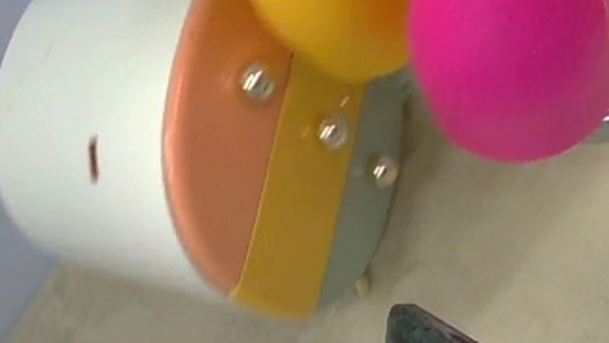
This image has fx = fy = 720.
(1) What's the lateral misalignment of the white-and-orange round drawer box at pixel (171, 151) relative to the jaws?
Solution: left by 0.4 inches
